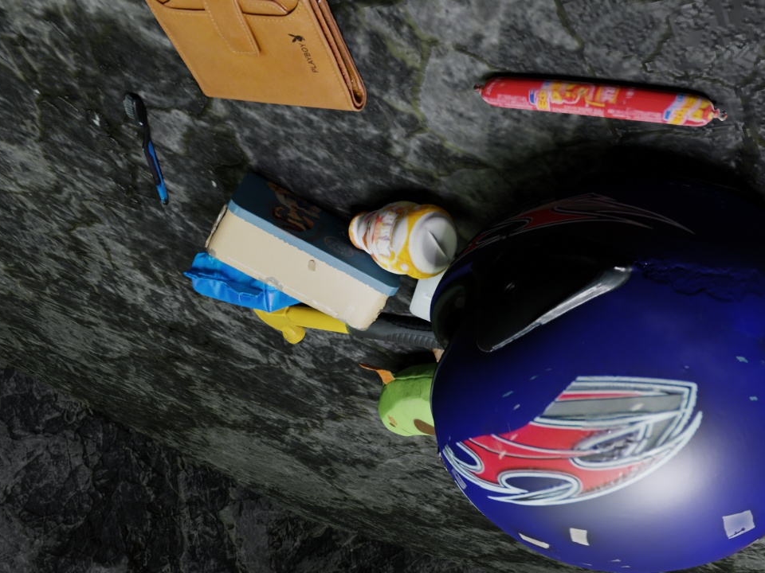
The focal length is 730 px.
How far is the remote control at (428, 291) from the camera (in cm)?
74.7
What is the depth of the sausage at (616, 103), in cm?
44.6
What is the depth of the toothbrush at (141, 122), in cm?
71.5
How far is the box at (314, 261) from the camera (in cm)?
68.1
